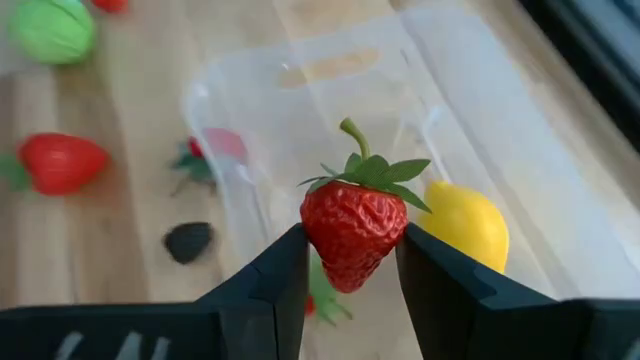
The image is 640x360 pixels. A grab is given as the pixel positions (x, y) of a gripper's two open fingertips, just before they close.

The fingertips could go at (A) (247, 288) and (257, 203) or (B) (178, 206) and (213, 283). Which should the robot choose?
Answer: B

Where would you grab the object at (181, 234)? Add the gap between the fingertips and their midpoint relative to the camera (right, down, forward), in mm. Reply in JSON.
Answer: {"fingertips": [[175, 283], [213, 207]], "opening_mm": 48, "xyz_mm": [-77, 37, 192]}

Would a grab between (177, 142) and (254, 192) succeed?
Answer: Yes

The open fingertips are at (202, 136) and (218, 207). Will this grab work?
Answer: Yes

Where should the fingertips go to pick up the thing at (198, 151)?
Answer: [[181, 197], [232, 152]]

